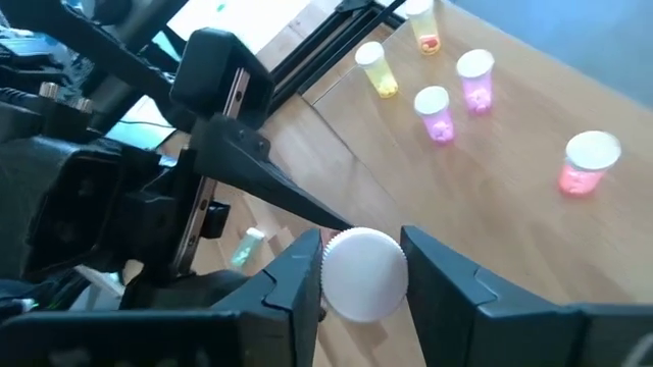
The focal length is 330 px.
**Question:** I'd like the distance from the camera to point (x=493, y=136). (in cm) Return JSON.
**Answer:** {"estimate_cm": 29.9}

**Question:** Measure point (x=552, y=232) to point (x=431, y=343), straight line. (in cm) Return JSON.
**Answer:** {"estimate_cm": 22.7}

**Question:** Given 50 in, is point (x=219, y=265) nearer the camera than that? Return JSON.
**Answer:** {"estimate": true}

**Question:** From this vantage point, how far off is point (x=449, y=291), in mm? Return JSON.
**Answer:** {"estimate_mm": 70}

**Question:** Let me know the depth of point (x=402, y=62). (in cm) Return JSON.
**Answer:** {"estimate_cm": 37.2}

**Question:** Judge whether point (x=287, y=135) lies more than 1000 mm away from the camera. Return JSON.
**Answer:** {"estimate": false}

